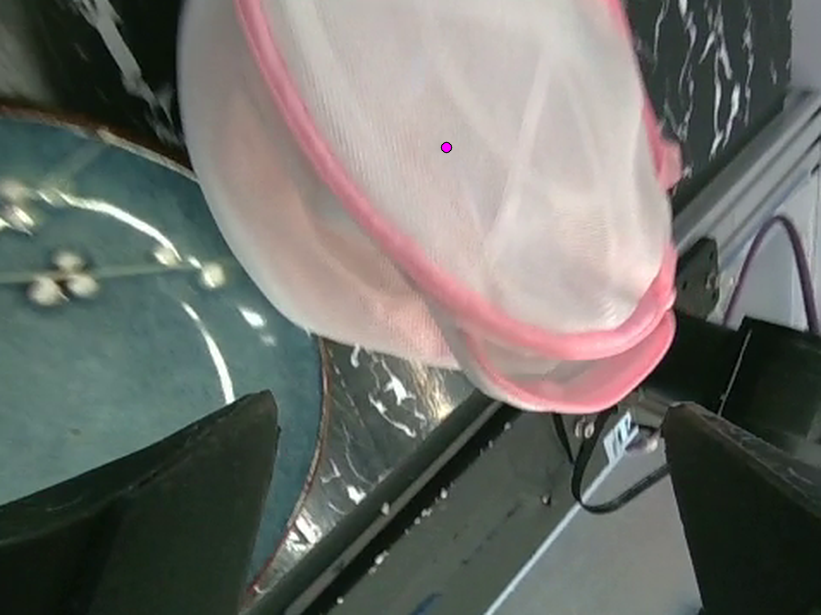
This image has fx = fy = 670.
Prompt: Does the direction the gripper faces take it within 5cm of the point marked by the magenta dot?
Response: Yep

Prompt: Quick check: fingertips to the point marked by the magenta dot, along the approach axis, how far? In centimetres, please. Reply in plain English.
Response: For the fingertips to be even with the point marked by the magenta dot, the arm must advance 4.7cm.

